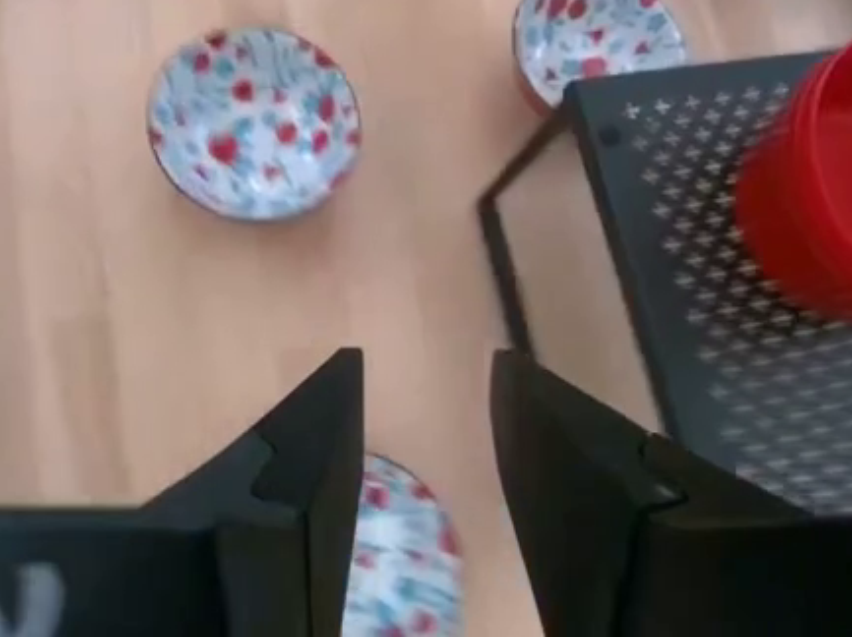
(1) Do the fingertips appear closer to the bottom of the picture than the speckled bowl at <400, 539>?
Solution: no
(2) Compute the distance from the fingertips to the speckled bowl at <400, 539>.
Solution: 27.8 cm
